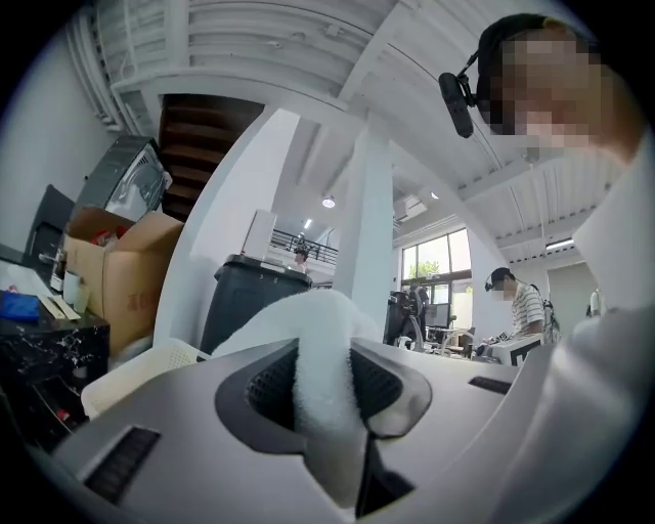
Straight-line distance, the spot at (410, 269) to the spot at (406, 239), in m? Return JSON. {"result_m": 1.51}
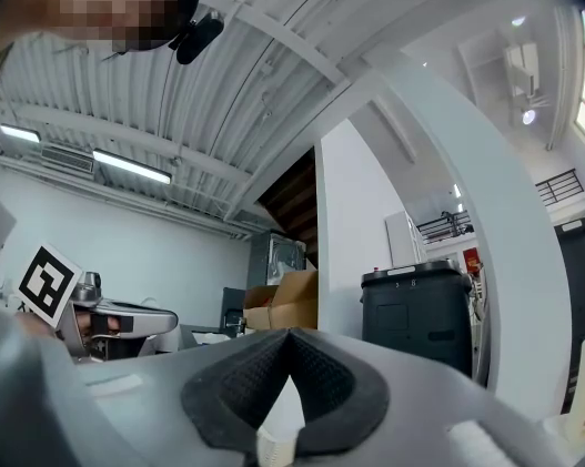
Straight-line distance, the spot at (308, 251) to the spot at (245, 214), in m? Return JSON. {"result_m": 1.36}
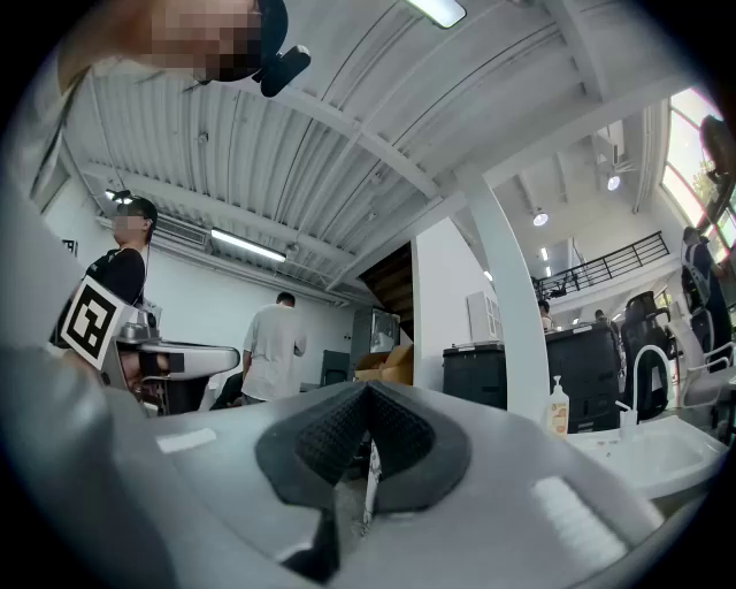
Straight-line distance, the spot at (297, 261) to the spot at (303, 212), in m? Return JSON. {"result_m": 1.29}
